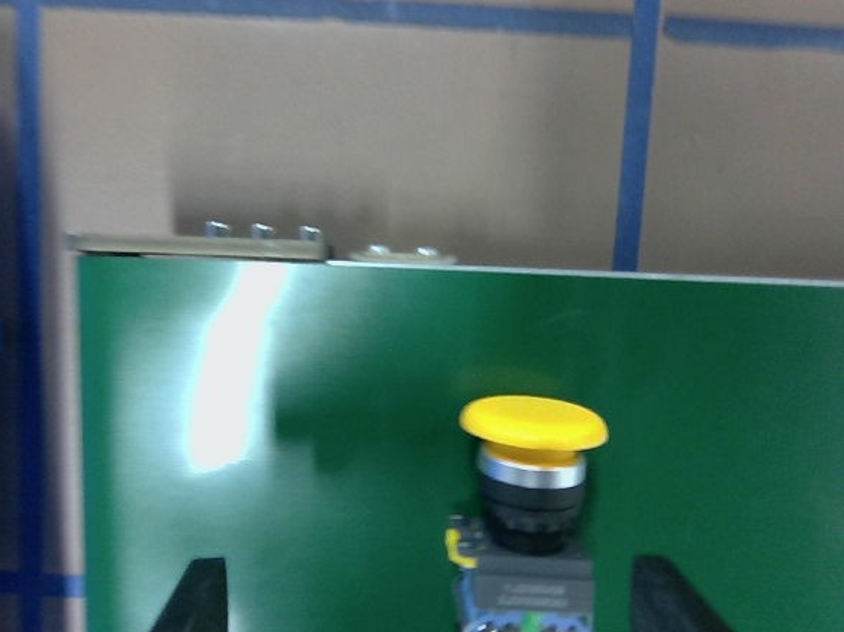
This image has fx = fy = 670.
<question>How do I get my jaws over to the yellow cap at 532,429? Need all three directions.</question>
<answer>Right: 1.4 inches, up: 0.8 inches, forward: 2.2 inches.</answer>
